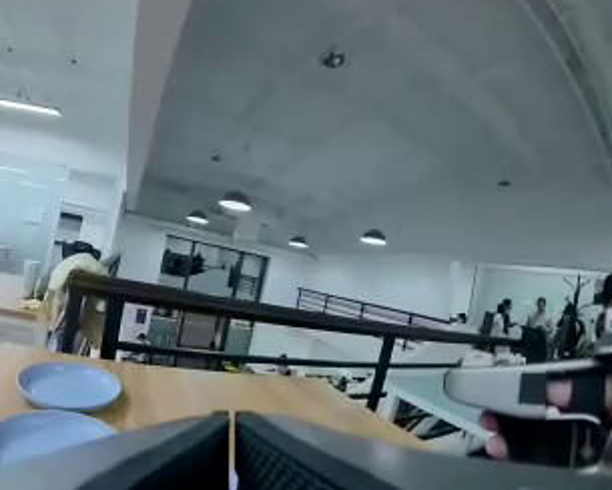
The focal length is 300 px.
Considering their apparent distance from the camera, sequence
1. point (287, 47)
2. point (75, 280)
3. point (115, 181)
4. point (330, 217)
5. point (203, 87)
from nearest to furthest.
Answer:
point (75, 280) → point (287, 47) → point (203, 87) → point (115, 181) → point (330, 217)

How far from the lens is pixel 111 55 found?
3218mm

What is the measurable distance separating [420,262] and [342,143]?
325.1 cm

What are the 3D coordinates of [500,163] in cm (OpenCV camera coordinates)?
(314.1, -129.0, 463.8)

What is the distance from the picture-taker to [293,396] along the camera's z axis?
0.949 metres

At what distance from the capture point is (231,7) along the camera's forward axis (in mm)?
2470

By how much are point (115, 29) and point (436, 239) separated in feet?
21.412

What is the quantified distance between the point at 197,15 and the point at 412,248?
5524mm

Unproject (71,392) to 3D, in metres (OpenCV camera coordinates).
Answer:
(-0.535, 0.353, 0.518)

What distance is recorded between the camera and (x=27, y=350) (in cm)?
62.0

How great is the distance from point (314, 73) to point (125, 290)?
3.418 metres

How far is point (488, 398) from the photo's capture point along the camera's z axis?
0.595 ft

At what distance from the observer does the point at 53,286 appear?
798 mm

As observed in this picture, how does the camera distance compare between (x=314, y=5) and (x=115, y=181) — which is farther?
(x=115, y=181)

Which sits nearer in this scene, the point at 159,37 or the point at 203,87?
the point at 159,37

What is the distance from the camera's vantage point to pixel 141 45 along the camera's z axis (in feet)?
4.061

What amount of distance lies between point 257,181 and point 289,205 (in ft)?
3.058

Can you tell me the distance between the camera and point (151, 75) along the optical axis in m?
1.511

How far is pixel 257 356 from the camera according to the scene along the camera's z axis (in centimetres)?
121.5

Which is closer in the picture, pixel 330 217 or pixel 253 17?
pixel 253 17

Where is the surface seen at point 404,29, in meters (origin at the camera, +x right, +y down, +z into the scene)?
(1.013, -2.014, 2.601)

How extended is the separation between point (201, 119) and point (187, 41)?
1.653 m

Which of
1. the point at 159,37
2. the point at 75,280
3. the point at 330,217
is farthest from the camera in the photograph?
the point at 330,217
